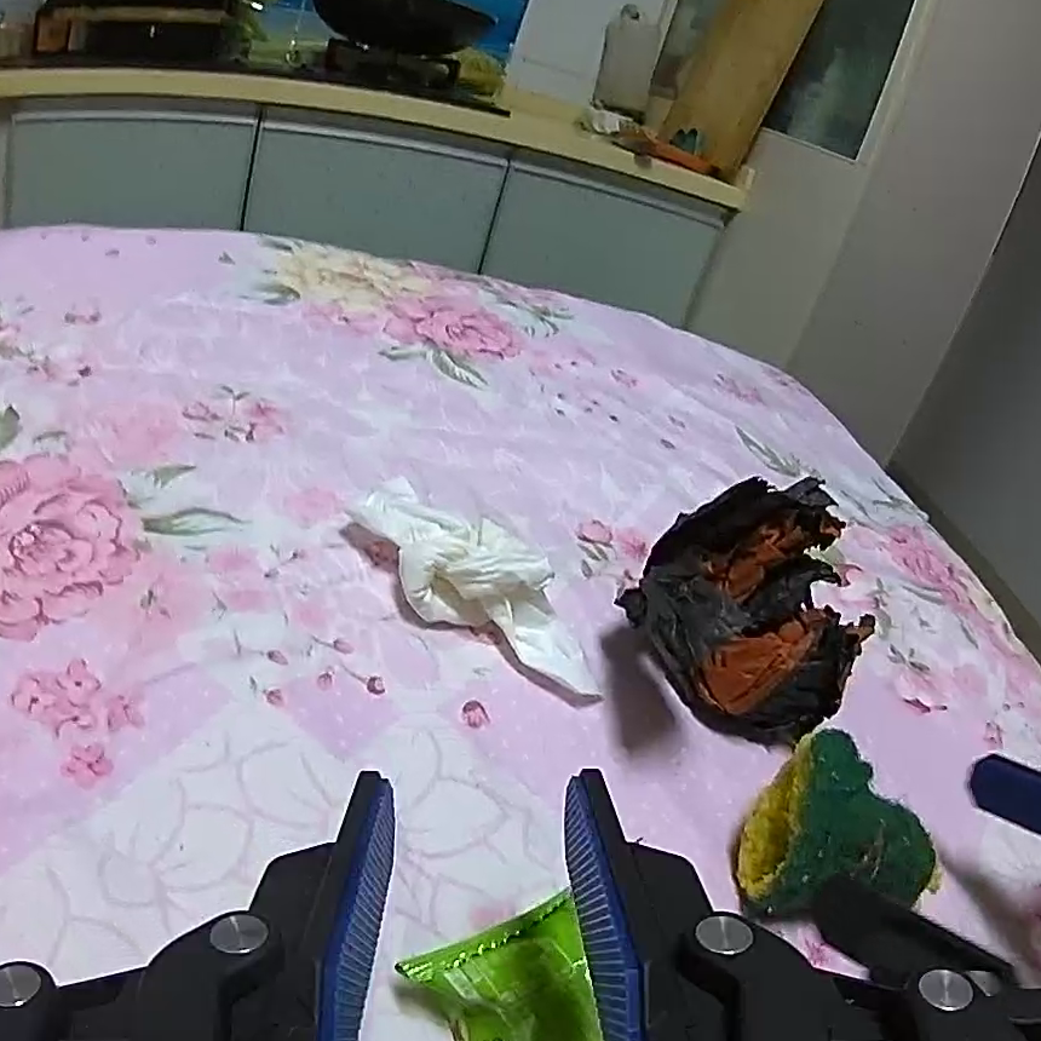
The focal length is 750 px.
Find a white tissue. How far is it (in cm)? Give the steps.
Pixel: (461, 571)
Edge pixels: (464, 626), (510, 531)
Size in pixels = sqrt((510 - 464)**2 + (626 - 531)**2) = 106 px
Real size ~ 3.2 cm
Depth = focal length * real size / size in pixels = 750 * 3.2 / 106 = 22.6 cm
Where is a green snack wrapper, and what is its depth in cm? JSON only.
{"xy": [516, 993], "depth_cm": 13.4}
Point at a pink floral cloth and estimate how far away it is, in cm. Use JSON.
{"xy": [11, 632], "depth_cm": 17.9}
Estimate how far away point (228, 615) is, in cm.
20.7
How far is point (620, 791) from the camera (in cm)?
19.9
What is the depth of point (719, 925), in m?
0.077
